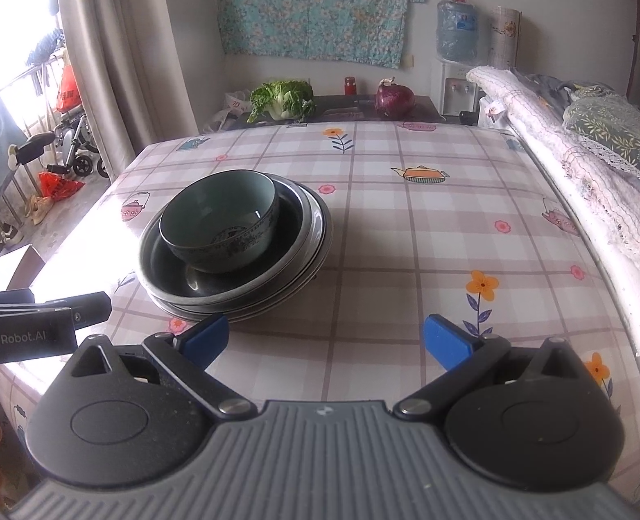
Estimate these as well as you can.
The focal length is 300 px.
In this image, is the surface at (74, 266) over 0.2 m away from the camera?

yes

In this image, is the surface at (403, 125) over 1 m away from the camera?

no

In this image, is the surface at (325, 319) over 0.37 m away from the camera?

no

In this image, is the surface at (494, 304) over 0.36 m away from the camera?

no

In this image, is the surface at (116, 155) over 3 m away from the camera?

no

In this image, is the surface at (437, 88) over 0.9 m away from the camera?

yes

